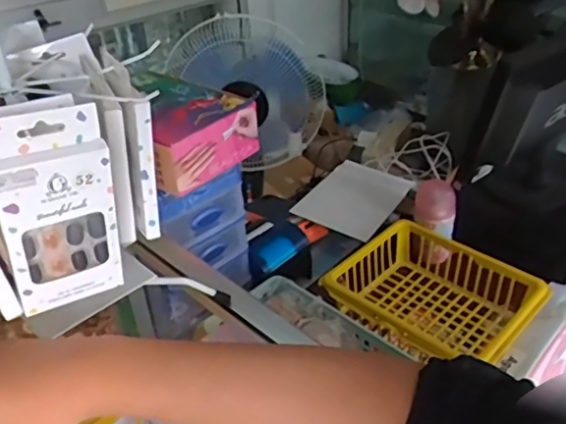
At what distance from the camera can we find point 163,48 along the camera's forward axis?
6.861 feet

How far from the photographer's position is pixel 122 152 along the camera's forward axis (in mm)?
438

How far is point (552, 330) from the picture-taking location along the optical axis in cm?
79.3

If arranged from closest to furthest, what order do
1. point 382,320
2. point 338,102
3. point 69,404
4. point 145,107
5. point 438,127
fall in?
1. point 69,404
2. point 145,107
3. point 382,320
4. point 438,127
5. point 338,102

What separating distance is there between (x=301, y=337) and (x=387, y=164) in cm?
61.9

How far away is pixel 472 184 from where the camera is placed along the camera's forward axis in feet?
2.843

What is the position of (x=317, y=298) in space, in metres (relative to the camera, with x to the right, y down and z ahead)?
(0.047, 0.116, 0.751)

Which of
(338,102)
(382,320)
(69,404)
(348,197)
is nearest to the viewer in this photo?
(69,404)

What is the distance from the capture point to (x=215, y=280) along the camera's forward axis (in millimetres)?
558

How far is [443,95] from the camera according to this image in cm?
106.5

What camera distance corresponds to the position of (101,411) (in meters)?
0.359

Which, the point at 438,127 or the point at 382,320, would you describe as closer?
the point at 382,320

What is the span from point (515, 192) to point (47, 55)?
0.741 metres

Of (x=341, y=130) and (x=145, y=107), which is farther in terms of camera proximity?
(x=341, y=130)

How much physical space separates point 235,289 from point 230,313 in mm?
26

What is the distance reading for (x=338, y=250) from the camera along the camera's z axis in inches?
37.99

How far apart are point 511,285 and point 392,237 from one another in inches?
7.35

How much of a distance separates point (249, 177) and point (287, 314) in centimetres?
88.4

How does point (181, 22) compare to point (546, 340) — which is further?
point (181, 22)

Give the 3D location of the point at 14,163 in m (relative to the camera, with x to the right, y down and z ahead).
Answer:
(-0.159, -0.029, 0.340)

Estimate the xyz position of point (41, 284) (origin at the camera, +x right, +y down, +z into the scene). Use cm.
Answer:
(-16.2, 4.9, 38.6)

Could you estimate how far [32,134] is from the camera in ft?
1.109

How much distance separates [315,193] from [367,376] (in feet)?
1.910
